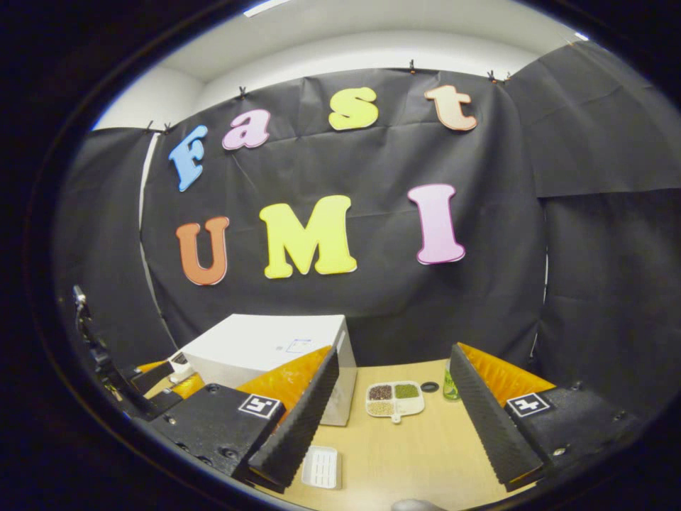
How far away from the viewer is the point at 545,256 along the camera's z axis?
623 millimetres

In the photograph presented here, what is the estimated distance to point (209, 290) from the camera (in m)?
0.828

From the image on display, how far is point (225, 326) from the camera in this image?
633 millimetres

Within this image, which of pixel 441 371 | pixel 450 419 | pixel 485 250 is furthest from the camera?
pixel 485 250

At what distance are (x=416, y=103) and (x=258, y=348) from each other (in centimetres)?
110.0

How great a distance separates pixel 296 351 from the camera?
45.2 cm

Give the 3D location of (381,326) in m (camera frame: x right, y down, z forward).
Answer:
(0.137, 0.286, 0.759)

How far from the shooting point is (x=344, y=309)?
30.93 inches

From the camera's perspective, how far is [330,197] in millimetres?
791

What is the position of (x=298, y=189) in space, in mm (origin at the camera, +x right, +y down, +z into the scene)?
(-163, -271, 801)

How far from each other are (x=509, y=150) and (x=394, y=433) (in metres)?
1.146

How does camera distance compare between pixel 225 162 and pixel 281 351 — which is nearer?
pixel 281 351

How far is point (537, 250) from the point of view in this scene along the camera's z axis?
2.068 ft

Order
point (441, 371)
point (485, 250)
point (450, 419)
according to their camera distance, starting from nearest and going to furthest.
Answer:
point (450, 419) → point (441, 371) → point (485, 250)

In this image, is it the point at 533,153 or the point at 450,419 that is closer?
the point at 450,419

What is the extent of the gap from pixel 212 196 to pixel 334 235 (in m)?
0.553

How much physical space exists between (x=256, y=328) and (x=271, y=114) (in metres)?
0.935

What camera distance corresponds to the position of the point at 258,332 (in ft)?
1.890

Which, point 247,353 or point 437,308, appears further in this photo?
point 437,308

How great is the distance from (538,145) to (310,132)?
92.9 cm

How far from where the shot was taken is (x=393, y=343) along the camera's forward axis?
0.750 metres

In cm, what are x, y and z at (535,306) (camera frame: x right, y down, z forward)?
(76.4, 23.3, 64.1)

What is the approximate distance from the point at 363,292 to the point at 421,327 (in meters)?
0.253
